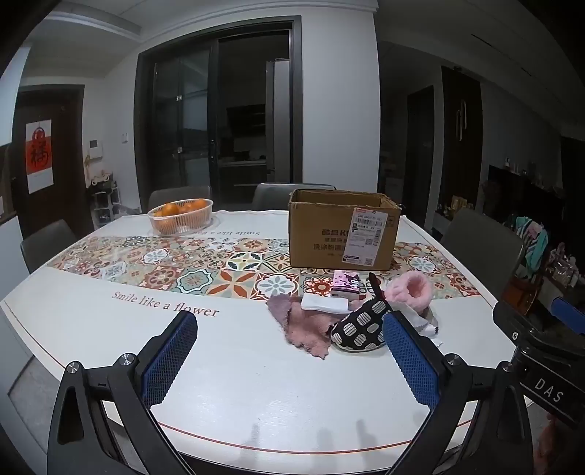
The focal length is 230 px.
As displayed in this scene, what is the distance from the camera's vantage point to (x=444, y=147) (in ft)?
6.459

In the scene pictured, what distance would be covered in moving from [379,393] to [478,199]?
10.337 ft

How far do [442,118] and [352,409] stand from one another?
2.964 m

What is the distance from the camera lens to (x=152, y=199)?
3.139ft

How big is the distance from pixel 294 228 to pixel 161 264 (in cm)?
35.0

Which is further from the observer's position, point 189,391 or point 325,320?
point 325,320

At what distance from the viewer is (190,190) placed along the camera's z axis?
969 millimetres

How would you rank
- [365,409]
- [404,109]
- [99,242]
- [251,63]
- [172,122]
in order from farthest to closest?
[404,109]
[251,63]
[172,122]
[99,242]
[365,409]

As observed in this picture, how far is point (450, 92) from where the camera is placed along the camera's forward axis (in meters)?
1.648

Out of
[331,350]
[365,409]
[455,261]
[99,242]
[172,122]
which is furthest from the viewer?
[172,122]

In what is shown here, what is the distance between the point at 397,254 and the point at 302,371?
42.9 centimetres

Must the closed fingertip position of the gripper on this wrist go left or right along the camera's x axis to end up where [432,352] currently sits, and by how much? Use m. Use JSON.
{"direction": "right", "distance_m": 0.056}

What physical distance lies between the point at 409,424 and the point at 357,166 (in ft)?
5.382

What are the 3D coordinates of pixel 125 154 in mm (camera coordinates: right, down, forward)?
(-1582, -902, 1596)

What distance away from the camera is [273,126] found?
1.656 metres

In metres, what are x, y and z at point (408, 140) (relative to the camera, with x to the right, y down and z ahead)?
(1.949, -1.783, 3.017)

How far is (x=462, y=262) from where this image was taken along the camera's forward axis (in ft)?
1.767

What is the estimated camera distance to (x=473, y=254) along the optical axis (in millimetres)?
502

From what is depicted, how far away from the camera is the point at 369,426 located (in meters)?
0.179

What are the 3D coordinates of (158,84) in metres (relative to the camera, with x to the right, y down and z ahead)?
(-1.215, -1.519, 1.404)

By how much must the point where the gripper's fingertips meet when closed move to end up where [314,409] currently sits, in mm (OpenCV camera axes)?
(29, 148, 77)

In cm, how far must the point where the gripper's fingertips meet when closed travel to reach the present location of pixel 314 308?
18.6

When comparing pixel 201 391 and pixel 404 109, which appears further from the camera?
pixel 404 109

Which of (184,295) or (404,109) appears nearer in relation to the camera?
(184,295)

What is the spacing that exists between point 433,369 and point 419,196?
343.4 centimetres

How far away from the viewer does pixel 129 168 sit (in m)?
1.652

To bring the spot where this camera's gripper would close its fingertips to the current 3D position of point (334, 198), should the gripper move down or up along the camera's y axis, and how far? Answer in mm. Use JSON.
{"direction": "up", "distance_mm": 162}
